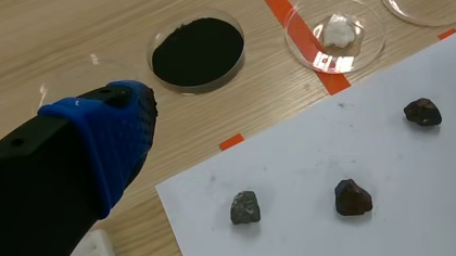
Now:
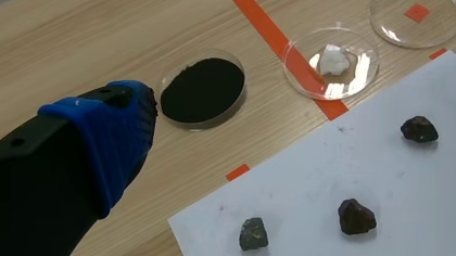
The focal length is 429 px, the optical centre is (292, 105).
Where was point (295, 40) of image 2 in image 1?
[299, 6]
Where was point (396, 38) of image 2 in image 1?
[405, 13]
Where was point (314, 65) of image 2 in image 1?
[317, 35]
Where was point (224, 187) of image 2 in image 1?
[216, 156]
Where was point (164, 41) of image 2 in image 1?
out of view
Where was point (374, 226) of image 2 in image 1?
[370, 208]
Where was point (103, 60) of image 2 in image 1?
[91, 10]
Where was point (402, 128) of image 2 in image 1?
[405, 109]
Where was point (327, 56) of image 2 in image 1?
[332, 27]
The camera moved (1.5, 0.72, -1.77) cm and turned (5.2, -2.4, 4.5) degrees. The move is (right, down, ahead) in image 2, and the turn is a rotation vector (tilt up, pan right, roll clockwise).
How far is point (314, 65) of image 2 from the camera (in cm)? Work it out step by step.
Match in image 1: (317, 35)
Lens distortion: small
Without the rotation = (317, 35) rotated by (-5.2, 2.4, -4.5) degrees = (331, 72)
Parallax in x = 331 - 314 = 17 px
Pixels from centre = 331 - 292 = 39 px
Depth = (focal length × move right - pixels from centre × move ahead) / parallax = (429 × 1.5 - 39 × (-1.77)) / 17 = (643.5 - (-69.03)) / 17 = 712.53 / 17 = 41.9 cm
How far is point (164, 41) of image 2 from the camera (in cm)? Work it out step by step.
Match in image 1: out of view, so can't triangulate
Estimated depth ≈ 45.8 cm
